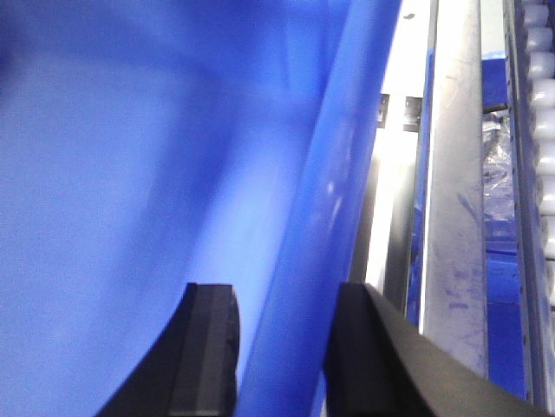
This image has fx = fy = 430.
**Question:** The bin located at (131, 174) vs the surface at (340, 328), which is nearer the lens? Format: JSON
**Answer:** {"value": "surface at (340, 328)"}

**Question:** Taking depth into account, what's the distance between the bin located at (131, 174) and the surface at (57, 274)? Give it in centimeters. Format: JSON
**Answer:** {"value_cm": 7.7}

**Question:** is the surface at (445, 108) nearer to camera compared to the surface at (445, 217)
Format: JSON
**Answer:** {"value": false}

